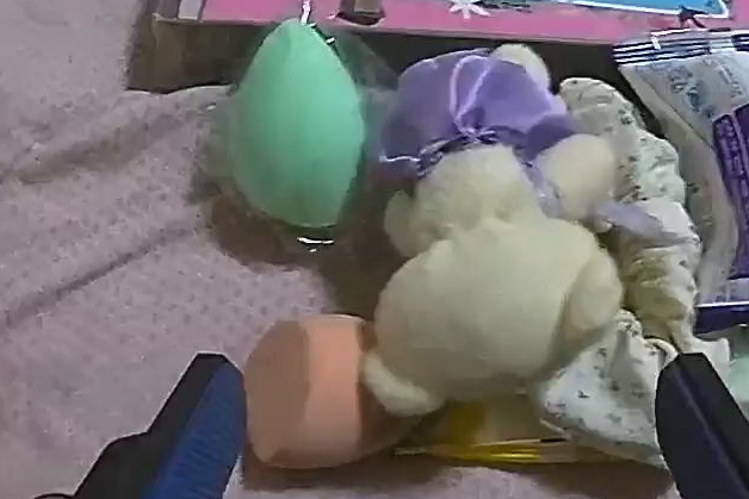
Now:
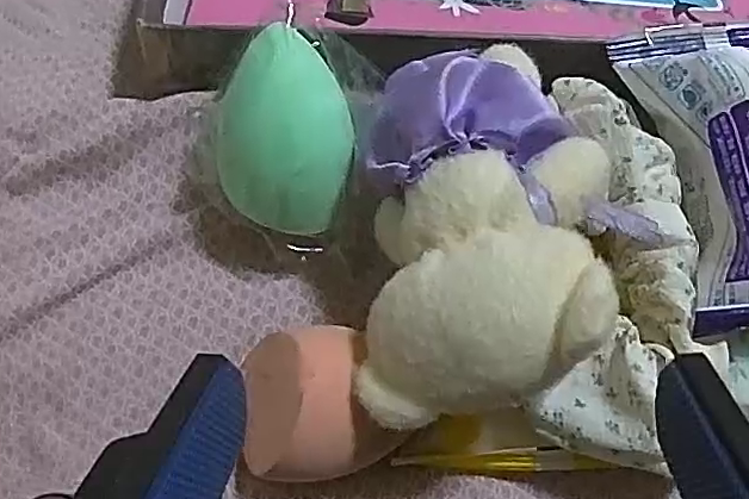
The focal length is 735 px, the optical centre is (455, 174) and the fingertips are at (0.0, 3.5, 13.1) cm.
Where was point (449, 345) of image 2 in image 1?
[455, 333]
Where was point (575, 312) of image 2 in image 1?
[579, 302]
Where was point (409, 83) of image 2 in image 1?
[420, 81]
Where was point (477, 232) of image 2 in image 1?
[485, 223]
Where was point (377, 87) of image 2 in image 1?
[389, 84]
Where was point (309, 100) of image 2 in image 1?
[322, 96]
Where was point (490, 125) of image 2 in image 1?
[499, 121]
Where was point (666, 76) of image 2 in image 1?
[671, 79]
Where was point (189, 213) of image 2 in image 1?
[201, 204]
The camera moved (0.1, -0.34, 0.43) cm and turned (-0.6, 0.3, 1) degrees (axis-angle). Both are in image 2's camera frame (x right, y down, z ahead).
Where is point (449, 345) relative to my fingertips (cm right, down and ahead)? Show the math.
Match in image 1: (455, 333)
Lens distortion: small
Without the rotation = (455, 333) rotated by (0.6, -0.3, -1) degrees = (454, 325)
Shift in y = 325 - 345 = -20 px
Pixels from centre = 325 - 174 = 151 px
Depth = (focal length * move down - pixels from centre * move ahead) / shift = (735 * (-0.34) - 151 * 0.43) / (-20) = (-249.9 - 64.93) / (-20) = -314.83 / (-20) = 15.7 cm
Right of the camera = (x - centre x) * depth / focal length = (449 - 455) * 15.7 / 735 = -0.1 cm
Down from the camera = (y - centre y) * depth / focal length = (345 - 174) * 15.7 / 735 = 3.7 cm
From the fingertips = (right, down, depth) - fingertips = (-0.1, 3.7, 15.7) - (0.0, 3.5, 13.1) = (-0.1, 0.2, 2.6) cm
Between the fingers? no
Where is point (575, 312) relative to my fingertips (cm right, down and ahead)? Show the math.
Match in image 1: (579, 302)
Lens distortion: small
Without the rotation = (579, 302) rotated by (0.6, -0.3, -1) degrees = (577, 292)
Shift in y = 292 - 312 = -20 px
Pixels from centre = 292 - 174 = 118 px
Depth = (focal length * move down - pixels from centre * move ahead) / shift = (735 * (-0.34) - 118 * 0.43) / (-20) = (-249.9 - 50.74) / (-20) = -300.64 / (-20) = 15.0 cm
Right of the camera = (x - centre x) * depth / focal length = (575 - 455) * 15.0 / 735 = 2.4 cm
Down from the camera = (y - centre y) * depth / focal length = (312 - 174) * 15.0 / 735 = 2.8 cm
From the fingertips = (right, down, depth) - fingertips = (2.4, 2.8, 15.0) - (0.0, 3.5, 13.1) = (2.4, -0.7, 1.9) cm
Between the fingers? no
